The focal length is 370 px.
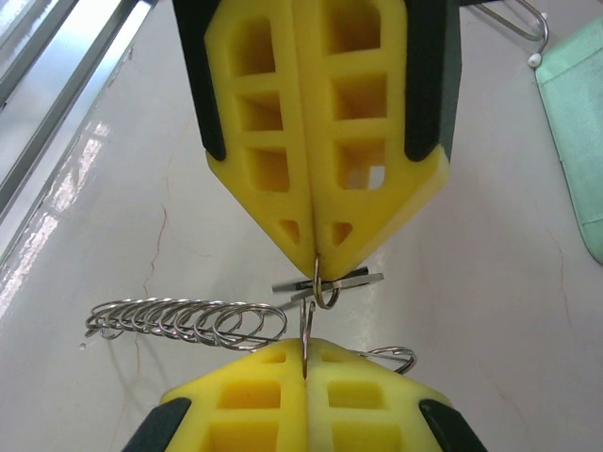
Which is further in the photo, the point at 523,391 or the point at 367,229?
the point at 523,391

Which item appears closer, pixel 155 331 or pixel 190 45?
pixel 190 45

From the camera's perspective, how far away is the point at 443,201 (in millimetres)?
313

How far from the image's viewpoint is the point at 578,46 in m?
0.37

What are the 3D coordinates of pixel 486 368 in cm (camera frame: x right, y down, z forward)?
(14.6, 11.1, 28.6)

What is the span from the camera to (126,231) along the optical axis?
0.718 ft

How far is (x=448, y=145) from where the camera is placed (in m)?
0.07

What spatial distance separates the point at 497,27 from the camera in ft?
1.34

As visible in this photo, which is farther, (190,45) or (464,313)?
(464,313)

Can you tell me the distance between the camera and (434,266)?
0.961ft

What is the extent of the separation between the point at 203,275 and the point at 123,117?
0.11 m

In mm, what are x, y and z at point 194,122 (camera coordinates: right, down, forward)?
(-72, -70, 251)

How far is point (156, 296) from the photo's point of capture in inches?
8.48

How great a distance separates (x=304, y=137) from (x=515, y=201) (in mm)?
341

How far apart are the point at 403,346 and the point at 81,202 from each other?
23.1cm

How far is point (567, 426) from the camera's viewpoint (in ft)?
0.99

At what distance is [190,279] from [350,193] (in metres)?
0.17
